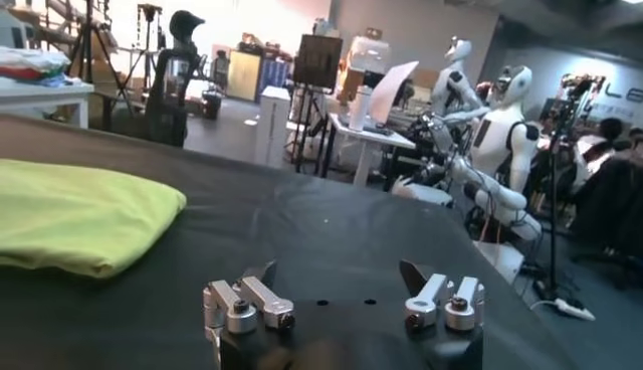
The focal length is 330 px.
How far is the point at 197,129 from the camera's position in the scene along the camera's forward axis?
4.273 meters

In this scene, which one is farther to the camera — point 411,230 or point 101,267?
point 411,230

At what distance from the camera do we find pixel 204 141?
3.843 metres

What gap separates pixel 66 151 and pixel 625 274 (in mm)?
3681

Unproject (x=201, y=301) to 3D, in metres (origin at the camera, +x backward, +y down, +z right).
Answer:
(-0.305, 0.102, -0.113)

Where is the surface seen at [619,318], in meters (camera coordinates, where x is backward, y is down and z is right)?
(-2.087, 0.810, 1.880)

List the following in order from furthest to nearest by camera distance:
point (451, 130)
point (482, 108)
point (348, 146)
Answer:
point (348, 146) > point (451, 130) > point (482, 108)

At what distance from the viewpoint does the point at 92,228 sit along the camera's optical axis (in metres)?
0.336

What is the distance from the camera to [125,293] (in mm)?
294

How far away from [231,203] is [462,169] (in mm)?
1346

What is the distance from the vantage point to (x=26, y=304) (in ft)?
0.856

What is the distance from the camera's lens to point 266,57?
7.522 metres

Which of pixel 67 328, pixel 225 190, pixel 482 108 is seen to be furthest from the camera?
pixel 482 108

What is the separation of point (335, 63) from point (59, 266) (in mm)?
2078

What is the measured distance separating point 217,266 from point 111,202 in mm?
150

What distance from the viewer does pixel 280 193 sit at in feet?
1.961

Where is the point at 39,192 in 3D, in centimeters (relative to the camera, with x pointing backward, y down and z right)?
(-35.5, 0.2, -30.7)

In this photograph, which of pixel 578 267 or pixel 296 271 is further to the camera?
pixel 578 267

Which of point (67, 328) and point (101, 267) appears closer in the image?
point (67, 328)

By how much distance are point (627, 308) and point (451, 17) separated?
6693mm

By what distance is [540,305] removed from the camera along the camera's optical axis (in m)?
2.042

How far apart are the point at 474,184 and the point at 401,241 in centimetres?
128.3

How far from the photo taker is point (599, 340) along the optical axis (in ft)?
5.990
